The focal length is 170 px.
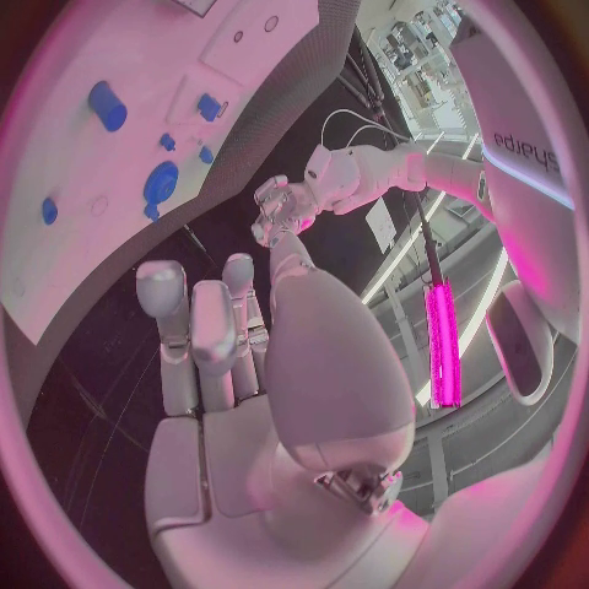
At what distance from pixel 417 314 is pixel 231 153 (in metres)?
3.278

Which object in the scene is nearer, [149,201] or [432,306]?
[149,201]

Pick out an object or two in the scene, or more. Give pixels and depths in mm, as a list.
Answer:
- gear (160, 184): 173 mm

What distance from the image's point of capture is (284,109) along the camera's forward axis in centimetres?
36.1

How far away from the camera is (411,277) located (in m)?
2.875

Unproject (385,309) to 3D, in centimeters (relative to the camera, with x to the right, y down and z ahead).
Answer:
(185.6, 24.2, 284.5)

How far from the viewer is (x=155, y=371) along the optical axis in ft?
1.976

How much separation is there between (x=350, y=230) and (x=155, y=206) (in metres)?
1.107

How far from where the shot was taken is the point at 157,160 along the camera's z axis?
0.498ft

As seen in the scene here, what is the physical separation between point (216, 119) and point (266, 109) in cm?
18.6

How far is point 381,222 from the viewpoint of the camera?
1.085 meters

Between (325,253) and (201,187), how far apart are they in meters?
0.900

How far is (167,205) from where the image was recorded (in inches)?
10.01

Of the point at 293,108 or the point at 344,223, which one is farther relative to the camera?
the point at 344,223

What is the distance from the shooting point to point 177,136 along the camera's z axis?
0.506 ft

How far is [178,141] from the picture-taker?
16.3 cm

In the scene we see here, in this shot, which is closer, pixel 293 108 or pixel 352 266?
pixel 293 108

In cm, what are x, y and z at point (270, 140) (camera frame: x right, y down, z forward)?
(-6.6, -45.0, 50.6)
